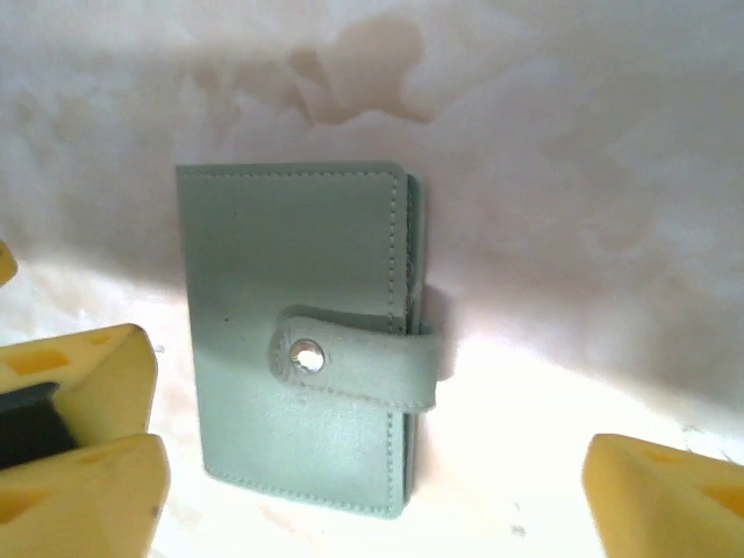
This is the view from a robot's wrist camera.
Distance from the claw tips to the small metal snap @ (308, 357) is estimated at 3.9 centimetres.
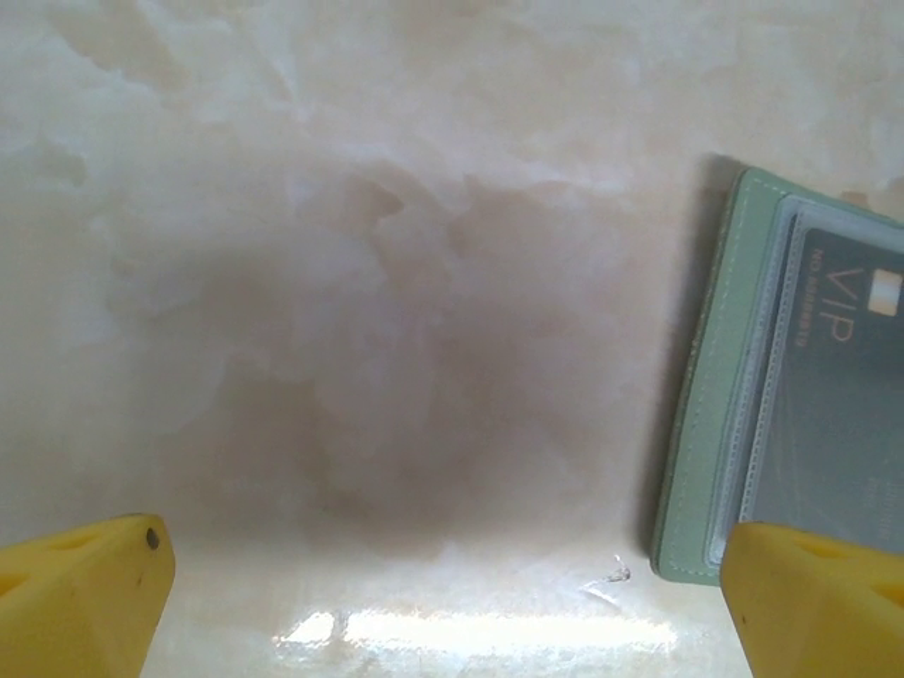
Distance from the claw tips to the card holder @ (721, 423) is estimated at 8.1 centimetres.
